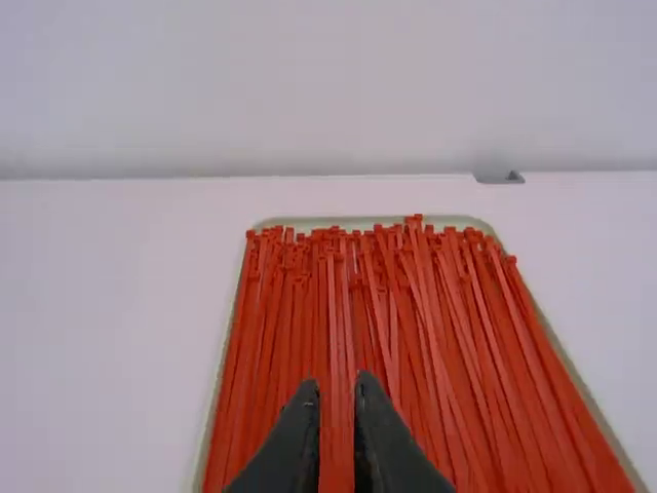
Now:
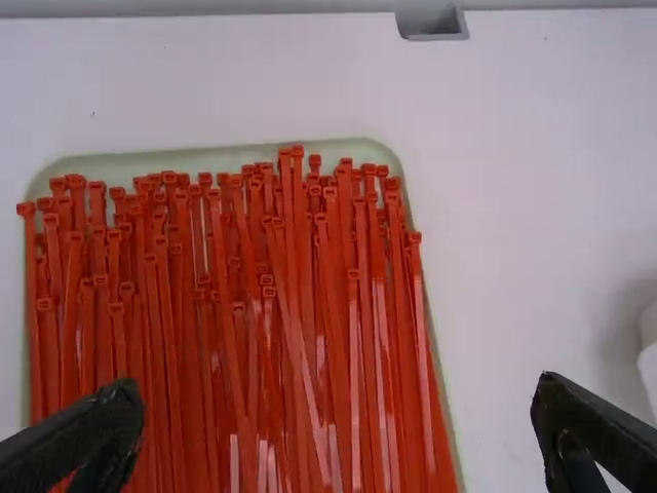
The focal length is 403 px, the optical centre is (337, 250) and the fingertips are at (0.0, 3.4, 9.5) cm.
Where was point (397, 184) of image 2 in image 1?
[490, 238]
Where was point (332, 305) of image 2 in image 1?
[452, 293]
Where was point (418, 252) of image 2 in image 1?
[515, 267]
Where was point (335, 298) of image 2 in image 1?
[454, 289]
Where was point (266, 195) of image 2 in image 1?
[398, 239]
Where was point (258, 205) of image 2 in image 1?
[393, 244]
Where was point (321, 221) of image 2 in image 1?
[439, 250]
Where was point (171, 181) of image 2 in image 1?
[336, 230]
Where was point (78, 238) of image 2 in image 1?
[277, 248]
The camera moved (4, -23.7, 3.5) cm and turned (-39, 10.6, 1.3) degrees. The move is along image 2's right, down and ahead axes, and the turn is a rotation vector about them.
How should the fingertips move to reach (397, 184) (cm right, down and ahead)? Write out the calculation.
In image 1: (490, 238)
Lens distortion: small
With the camera's turn undone = (490, 238) rotated by (39, -10.6, -1.3) degrees = (436, -89)
Parallax in y = -89 - 184 = -273 px
Pixels from centre = -89 - 250 = -339 px
Depth = (focal length · move down - pixels from centre · move ahead) / parallax = (403 · (-23.7) - (-339) · 3.5) / (-273) = (-9551.1 - (-1186.5)) / (-273) = -8364.6 / (-273) = 30.6 cm
Right of the camera = (x - centre x) · depth / focal length = (397 - 337) · 30.6 / 403 = 4.6 cm
Down from the camera = (y - centre y) · depth / focal length = (184 - 250) · 30.6 / 403 = -5.0 cm
Offset = (right, down, depth) - fingertips = (4.6, -5.0, 30.6) - (0.0, 3.4, 9.5) = (4.6, -8.4, 21.1) cm
If I closed now, would that point be between the fingertips? no
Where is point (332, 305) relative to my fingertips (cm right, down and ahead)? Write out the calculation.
In image 1: (452, 293)
Lens distortion: small
With the camera's turn undone = (452, 293) rotated by (39, -10.6, -1.3) degrees = (383, -10)
Parallax in y = -10 - 305 = -315 px
Pixels from centre = -10 - 250 = -260 px
Depth = (focal length · move down - pixels from centre · move ahead) / parallax = (403 · (-23.7) - (-260) · 3.5) / (-315) = (-9551.1 - (-910)) / (-315) = -8641.1 / (-315) = 27.4 cm
Right of the camera = (x - centre x) · depth / focal length = (332 - 337) · 27.4 / 403 = -0.3 cm
Down from the camera = (y - centre y) · depth / focal length = (305 - 250) · 27.4 / 403 = 3.7 cm
Offset = (right, down, depth) - fingertips = (-0.3, 3.7, 27.4) - (0.0, 3.4, 9.5) = (-0.3, 0.3, 17.9) cm
If I closed now, would that point be between the fingertips? no
